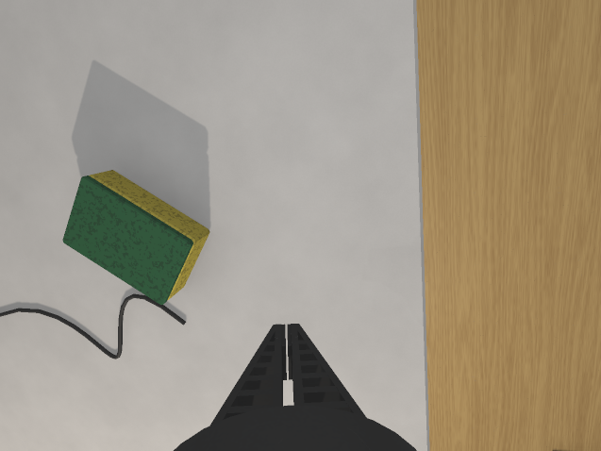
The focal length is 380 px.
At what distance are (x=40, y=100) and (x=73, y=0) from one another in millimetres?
81

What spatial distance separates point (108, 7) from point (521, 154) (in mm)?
958

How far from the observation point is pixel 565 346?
1.058 m

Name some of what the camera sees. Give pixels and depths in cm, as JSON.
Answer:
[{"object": "sponge", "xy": [134, 235], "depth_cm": 27.9}]

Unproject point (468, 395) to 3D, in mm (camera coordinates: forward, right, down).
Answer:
(1171, 510, 518)

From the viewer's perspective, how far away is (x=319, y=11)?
0.237 meters

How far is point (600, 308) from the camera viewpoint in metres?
1.007

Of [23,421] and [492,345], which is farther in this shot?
[492,345]

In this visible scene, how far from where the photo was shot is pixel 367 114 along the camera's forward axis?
0.814 ft

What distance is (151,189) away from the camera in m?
0.302

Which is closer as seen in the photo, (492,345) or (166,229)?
(166,229)

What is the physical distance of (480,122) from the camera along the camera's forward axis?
94.6cm

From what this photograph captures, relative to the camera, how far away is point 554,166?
0.936m

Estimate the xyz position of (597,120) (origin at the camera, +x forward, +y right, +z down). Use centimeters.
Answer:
(88.8, 68.5, -24.3)

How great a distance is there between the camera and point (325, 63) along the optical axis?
24.5 centimetres

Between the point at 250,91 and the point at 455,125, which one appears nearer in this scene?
the point at 250,91

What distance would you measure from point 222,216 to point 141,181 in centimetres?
7.2

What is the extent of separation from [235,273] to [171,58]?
0.538 ft
